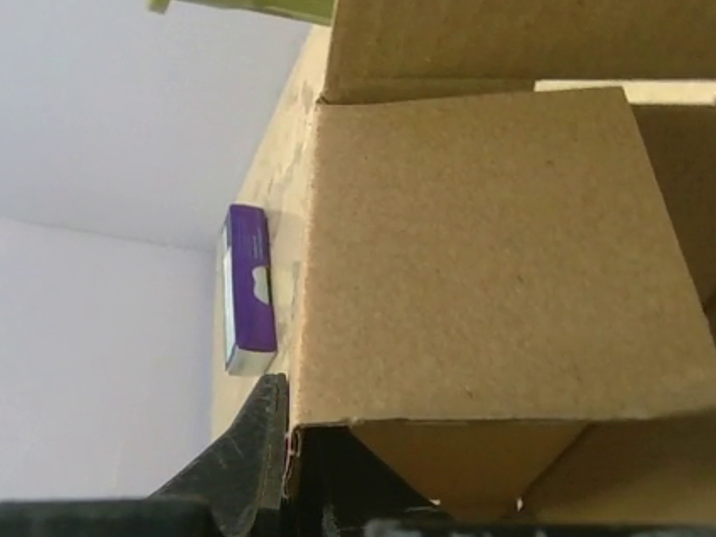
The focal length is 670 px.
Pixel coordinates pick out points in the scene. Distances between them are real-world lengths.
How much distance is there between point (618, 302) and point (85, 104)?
77.4cm

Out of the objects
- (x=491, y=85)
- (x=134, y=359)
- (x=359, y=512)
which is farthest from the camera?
(x=134, y=359)

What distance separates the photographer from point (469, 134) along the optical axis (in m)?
0.101

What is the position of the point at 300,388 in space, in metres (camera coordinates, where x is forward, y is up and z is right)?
(0.086, -0.016, -0.008)

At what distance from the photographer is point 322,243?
9.3 cm

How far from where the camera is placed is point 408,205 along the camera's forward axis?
94mm

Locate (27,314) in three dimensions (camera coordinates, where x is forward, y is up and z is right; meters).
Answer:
(0.862, -0.061, -0.446)

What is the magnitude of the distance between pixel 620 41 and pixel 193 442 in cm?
86.2

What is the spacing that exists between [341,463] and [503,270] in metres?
0.034

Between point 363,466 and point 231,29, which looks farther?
point 231,29

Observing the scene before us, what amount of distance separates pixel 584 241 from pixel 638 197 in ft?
0.035

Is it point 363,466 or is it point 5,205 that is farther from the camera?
point 5,205

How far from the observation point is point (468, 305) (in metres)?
0.086

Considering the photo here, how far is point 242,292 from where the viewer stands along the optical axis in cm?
65.7

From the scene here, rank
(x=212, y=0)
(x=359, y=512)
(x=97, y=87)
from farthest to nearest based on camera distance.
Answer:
(x=97, y=87) → (x=212, y=0) → (x=359, y=512)

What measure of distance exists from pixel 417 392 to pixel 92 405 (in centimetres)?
84.9

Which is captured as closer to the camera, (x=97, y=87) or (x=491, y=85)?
(x=491, y=85)

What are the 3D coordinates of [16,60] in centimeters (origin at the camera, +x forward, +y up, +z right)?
(69.0, 22.2, -36.4)

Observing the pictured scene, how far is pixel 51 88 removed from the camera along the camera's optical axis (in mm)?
728

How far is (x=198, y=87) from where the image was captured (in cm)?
73.9

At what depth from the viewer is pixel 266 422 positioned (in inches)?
4.30

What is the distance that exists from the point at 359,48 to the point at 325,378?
0.048 metres

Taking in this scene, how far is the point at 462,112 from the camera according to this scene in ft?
0.338
